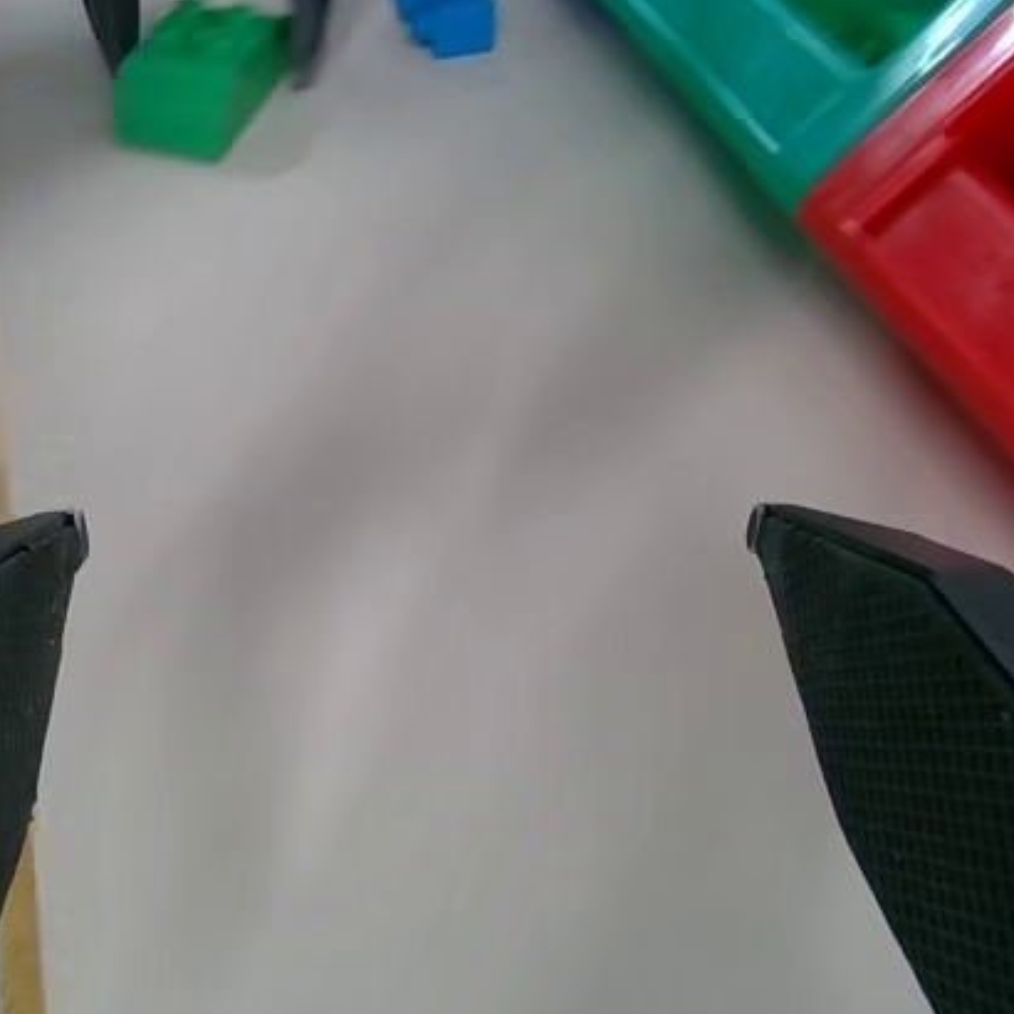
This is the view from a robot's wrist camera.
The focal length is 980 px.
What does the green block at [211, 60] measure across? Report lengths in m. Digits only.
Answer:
0.042
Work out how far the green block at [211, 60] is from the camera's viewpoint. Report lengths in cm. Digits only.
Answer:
25.4
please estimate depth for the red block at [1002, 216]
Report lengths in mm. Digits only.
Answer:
170
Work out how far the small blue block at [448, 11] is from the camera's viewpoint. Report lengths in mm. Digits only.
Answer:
287
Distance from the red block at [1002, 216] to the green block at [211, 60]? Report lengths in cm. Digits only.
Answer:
18.5
